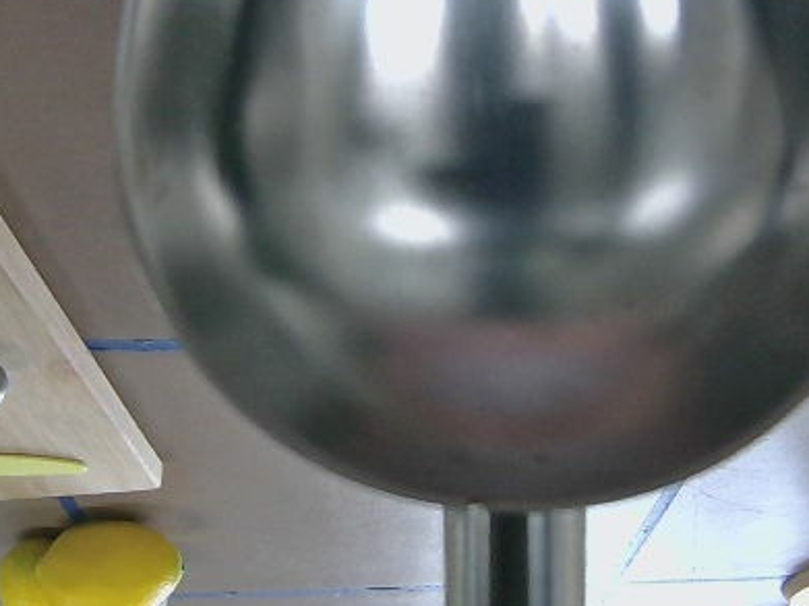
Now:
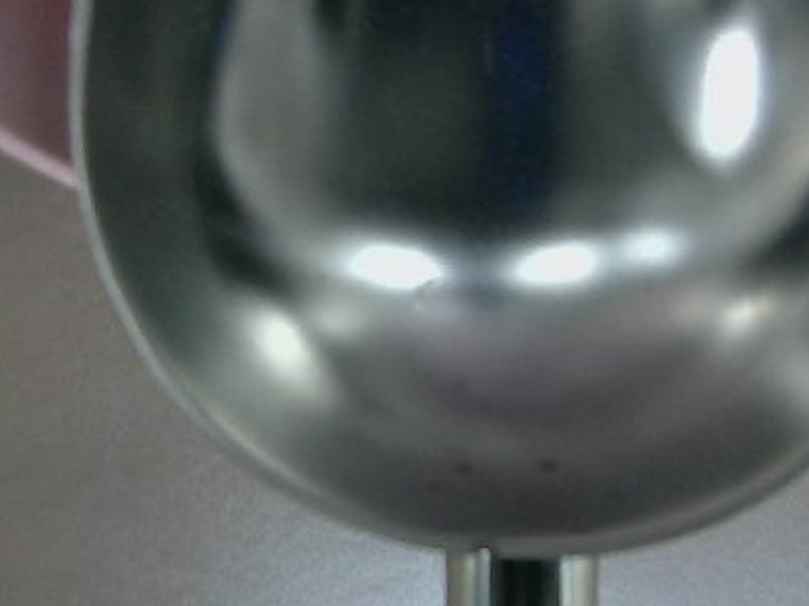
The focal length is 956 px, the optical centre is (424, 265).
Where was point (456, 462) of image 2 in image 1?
moved
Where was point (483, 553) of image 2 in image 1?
on the gripper
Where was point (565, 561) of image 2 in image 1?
on the gripper
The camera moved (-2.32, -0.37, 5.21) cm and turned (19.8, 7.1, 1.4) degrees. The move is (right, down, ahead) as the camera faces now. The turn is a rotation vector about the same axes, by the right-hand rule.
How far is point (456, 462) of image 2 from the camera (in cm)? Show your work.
Match in image 1: it moved, so can't triangulate
Estimated depth: about 10.2 cm
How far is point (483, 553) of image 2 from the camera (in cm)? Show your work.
Match in image 1: it moves with the camera, so can't triangulate
Estimated depth: about 10.8 cm
